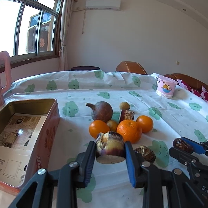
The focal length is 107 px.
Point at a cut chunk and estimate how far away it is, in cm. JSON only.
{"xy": [110, 148], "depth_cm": 10.1}
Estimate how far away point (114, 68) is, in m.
2.34
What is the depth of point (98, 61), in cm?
223.7
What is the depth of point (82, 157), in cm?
9.0
